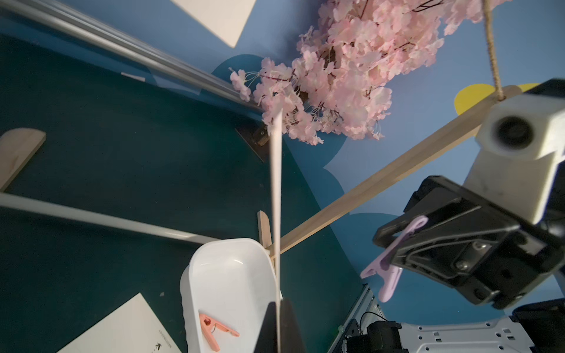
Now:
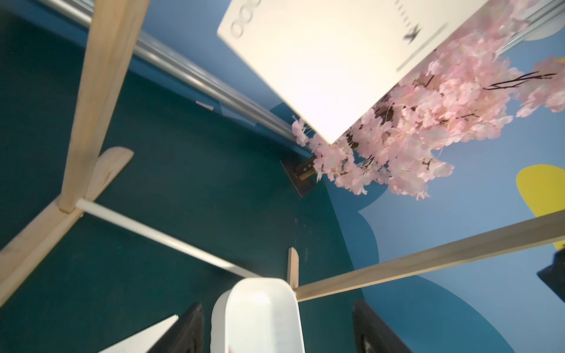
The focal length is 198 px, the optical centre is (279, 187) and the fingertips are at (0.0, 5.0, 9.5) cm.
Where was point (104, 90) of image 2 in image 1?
out of view
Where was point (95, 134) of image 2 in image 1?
out of view
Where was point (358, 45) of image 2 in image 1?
out of view
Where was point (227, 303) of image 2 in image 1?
[190, 270]
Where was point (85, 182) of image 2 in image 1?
out of view
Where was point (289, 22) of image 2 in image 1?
out of view
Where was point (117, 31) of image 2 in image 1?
out of view
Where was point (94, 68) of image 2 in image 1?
out of view
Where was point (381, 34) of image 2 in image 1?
out of view
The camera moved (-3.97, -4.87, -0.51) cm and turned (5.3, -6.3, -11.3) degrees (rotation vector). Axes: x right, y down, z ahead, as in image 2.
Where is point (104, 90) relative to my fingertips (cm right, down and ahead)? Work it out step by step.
In image 1: out of view, so can't triangulate
Depth ~ 12.4 cm
Right of the camera ~ -11.0 cm
Down from the camera ~ -5.8 cm
Offset = (right, down, depth) - fingertips = (-11.0, -5.8, 12.4) - (0.0, 5.0, 9.5) = (-11.0, -10.8, 2.9) cm
Between the fingers? no
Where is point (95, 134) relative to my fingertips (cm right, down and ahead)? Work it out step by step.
In image 1: out of view, so can't triangulate
Depth ~ 15.3 cm
Right of the camera ~ -14.3 cm
Down from the camera ~ -3.9 cm
Offset = (right, down, depth) - fingertips = (-14.3, -3.9, 15.3) - (0.0, 5.0, 9.5) = (-14.3, -8.9, 5.8) cm
Between the fingers? no
